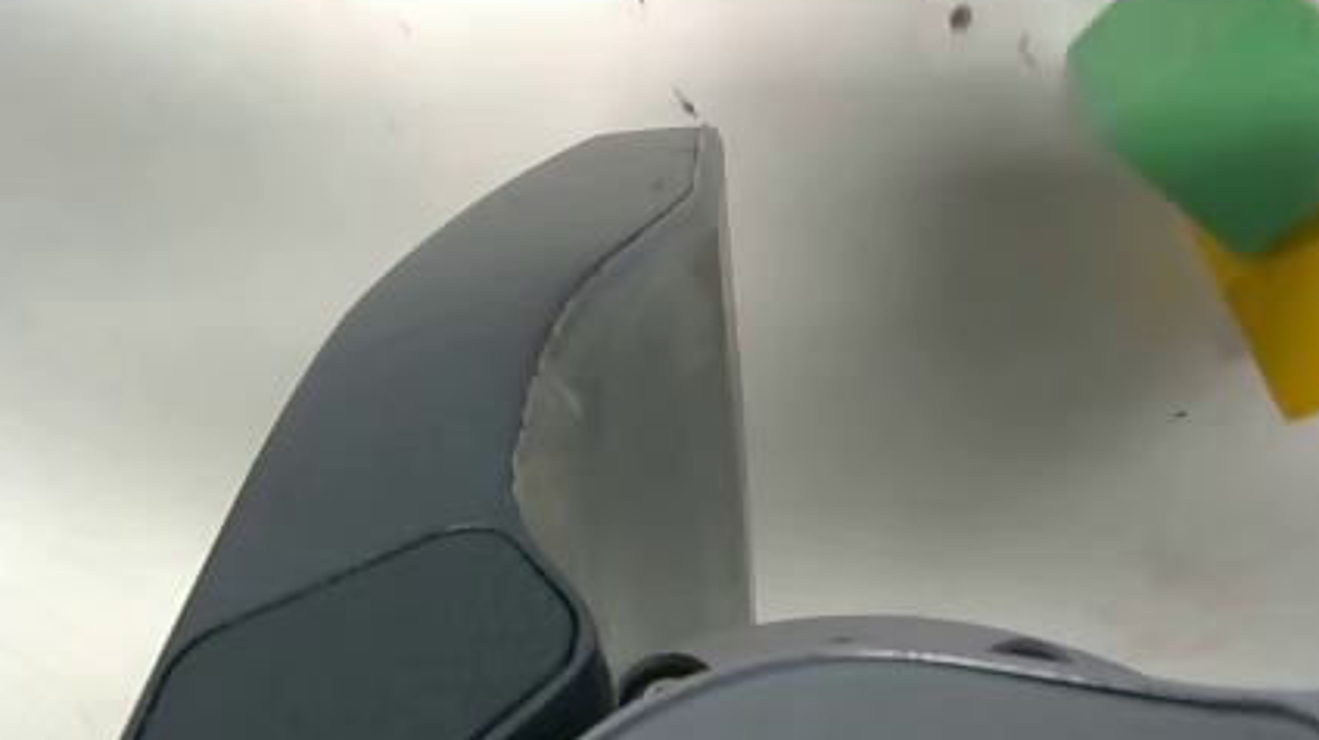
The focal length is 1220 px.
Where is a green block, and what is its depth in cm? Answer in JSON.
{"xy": [1227, 88], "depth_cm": 20.9}
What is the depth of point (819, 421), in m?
0.31
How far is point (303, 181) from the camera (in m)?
0.28
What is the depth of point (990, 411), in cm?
30.1
